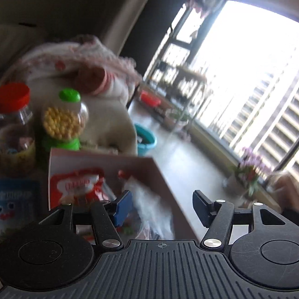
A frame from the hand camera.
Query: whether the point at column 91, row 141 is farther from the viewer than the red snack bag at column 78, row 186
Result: yep
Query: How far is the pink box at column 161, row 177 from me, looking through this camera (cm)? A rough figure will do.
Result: 32 cm, roughly.
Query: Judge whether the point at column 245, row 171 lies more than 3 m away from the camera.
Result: nope
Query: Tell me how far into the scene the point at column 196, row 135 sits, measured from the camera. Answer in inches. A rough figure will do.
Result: 91 in.
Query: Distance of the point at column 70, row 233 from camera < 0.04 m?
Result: nope
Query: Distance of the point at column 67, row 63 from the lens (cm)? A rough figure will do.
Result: The point at column 67, row 63 sits about 32 cm away.
